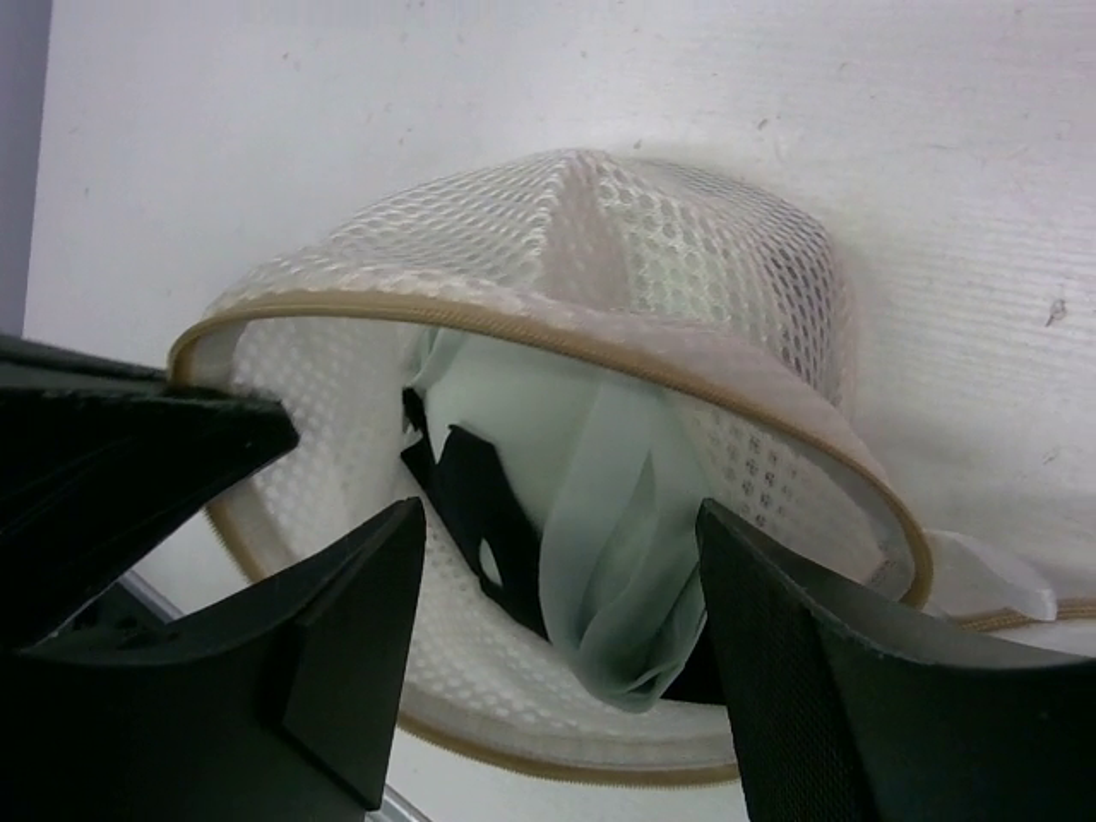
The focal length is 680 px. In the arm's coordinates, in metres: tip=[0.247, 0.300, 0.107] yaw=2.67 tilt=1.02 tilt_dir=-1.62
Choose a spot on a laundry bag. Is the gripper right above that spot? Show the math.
Laundry bag: pixel (565, 346)
Where the gripper would land: (576, 499)
Offset right in the image ≈ 0.019 m
Offset up in the image ≈ 0.030 m
Image right, in the arm's axes = (cos(yaw), sin(yaw)) = (cos(2.67), sin(2.67)) = (-0.891, 0.454)
Image up, in the arm's axes = (-sin(yaw), cos(yaw)) = (-0.454, -0.891)
Move = offset right * image right + offset up * image up = 0.019 * (-0.891, 0.454) + 0.030 * (-0.454, -0.891) = (-0.031, -0.018) m
Goal = tip + move = (0.247, 0.300) + (-0.031, -0.018) = (0.216, 0.282) m
Distance to move = sqrt((-0.031)^2 + (-0.018)^2) = 0.036 m
Lined up (within 0.02 m)? 0.036 >= 0.02, so no
